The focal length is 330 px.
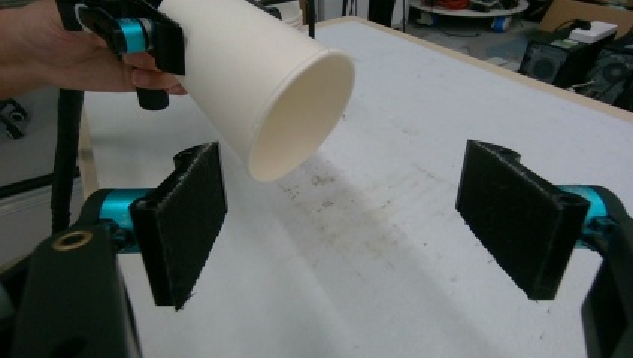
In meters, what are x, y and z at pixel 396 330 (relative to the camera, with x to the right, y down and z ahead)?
(0.048, 0.091, 0.193)

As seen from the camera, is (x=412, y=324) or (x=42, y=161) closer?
(x=412, y=324)

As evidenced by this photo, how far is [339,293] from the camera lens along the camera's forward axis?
0.695 ft

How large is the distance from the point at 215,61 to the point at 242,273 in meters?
0.144

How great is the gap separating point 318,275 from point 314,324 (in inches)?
1.34

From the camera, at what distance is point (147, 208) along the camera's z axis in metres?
0.068

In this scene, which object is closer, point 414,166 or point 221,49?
point 221,49

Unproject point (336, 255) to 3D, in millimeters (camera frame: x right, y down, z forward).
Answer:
(15, 56, 234)

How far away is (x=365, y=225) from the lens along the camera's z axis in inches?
10.02

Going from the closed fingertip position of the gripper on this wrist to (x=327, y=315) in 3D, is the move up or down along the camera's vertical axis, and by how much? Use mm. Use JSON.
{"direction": "down", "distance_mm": 79}

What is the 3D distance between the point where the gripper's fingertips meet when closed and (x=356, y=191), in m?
0.174

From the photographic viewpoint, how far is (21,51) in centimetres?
22.6

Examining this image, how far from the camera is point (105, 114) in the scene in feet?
1.336

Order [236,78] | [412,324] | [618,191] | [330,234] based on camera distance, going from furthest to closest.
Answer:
[618,191] > [330,234] > [412,324] > [236,78]

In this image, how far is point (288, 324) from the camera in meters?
0.198

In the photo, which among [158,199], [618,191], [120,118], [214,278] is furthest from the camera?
[120,118]

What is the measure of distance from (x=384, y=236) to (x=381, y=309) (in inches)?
2.32

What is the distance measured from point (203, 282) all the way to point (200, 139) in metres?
0.182

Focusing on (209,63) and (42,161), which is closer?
(209,63)

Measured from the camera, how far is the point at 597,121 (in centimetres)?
35.5

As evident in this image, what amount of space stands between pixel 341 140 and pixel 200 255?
0.268 m

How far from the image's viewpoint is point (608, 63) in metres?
1.305

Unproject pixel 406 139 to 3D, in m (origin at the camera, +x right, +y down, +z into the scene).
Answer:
(0.095, -0.041, 0.342)

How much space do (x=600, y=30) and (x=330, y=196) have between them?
169.5 cm

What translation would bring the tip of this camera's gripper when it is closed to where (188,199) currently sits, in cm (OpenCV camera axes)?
(-4.1, -0.1, -3.0)

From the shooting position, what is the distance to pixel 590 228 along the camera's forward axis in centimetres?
7.4

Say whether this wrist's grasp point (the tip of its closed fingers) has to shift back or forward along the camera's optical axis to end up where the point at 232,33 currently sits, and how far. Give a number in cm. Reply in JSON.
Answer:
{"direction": "forward", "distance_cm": 3.2}
